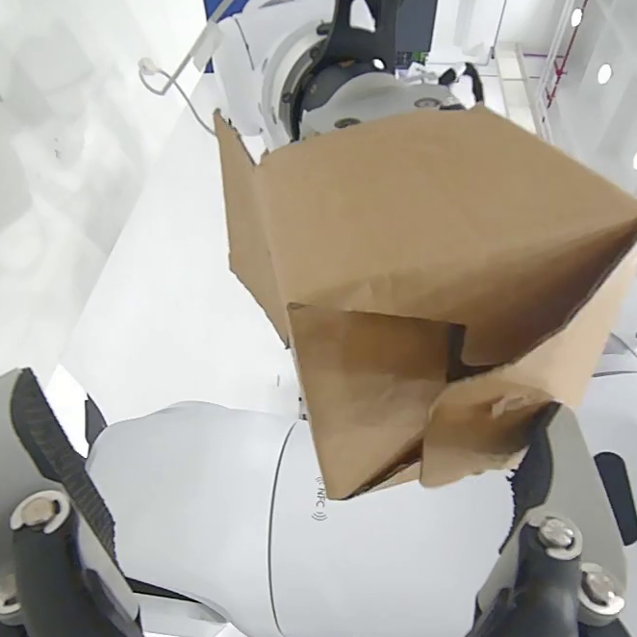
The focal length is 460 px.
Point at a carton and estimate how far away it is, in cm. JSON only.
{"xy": [434, 251], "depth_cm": 8.8}
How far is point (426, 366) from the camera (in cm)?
11.1
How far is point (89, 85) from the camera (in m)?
0.33
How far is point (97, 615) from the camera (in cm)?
6.6
